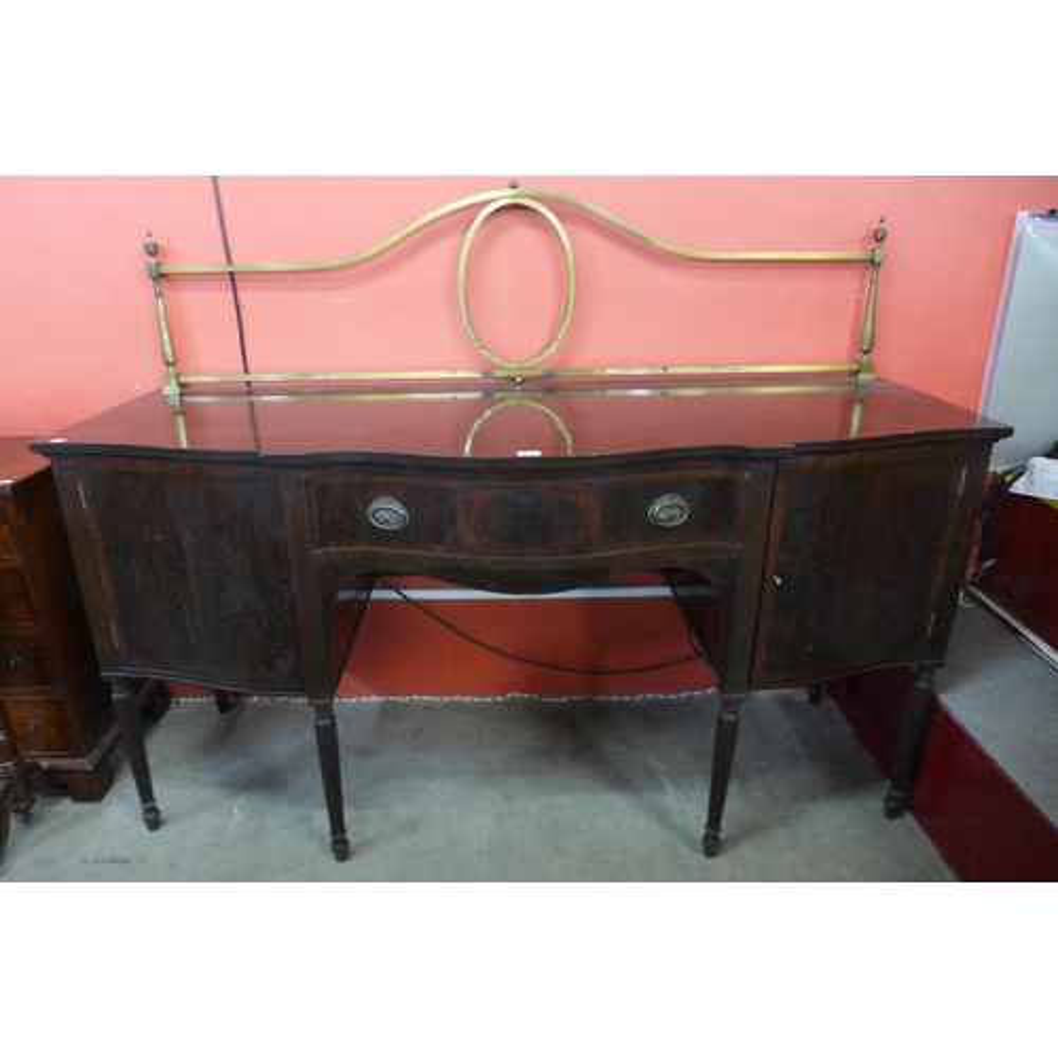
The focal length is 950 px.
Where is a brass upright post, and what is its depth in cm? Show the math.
Position in the image: (163, 324)
Endpoints: (149, 231), (174, 403)
Size in the image = √((174 - 149)² + (403 - 231)²) = 174 px
True size ≈ 38.5 cm
Depth = focal length · true size / size in the image = 950 · 38.5 / 174 = 210.2 cm
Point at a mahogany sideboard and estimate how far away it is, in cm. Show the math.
Position in the image: (521, 511)
Endpoints: (73, 536), (970, 519)
Size in the image = √((970 - 73)² + (536 - 519)²) = 897 px
True size ≈ 163.0 cm
Depth = focal length · true size / size in the image = 950 · 163.0 / 897 = 172.6 cm
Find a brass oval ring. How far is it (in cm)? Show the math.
Position in the image: (568, 282)
Endpoints: (519, 197), (519, 367)
Size in the image = 367 - 197 = 170 px
True size ≈ 36.9 cm
Depth = focal length · true size / size in the image = 950 · 36.9 / 170 = 206.2 cm
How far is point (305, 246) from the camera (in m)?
2.079
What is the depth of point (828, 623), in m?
1.800
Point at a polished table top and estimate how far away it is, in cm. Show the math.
Position in the image: (525, 417)
Endpoints: (43, 443), (999, 426)
Size in the image = √((999 - 43)² + (443 - 426)²) = 956 px
True size ≈ 187.0 cm
Depth = focal length · true size / size in the image = 950 · 187.0 / 956 = 185.8 cm
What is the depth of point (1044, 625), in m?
2.135
